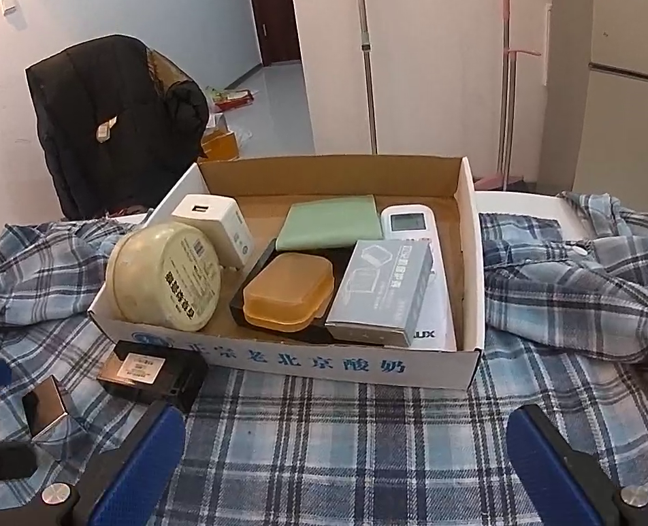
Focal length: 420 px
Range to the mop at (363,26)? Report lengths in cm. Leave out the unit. 134.6
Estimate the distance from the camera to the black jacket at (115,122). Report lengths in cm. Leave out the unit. 123.8
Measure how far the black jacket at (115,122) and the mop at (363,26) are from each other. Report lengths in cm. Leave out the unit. 93.0
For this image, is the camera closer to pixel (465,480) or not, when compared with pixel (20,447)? no
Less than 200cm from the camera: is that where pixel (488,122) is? yes
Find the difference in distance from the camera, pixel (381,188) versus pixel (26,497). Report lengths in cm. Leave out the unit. 16.6
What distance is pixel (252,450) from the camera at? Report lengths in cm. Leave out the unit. 20.3
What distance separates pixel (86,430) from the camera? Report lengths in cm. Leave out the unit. 21.6
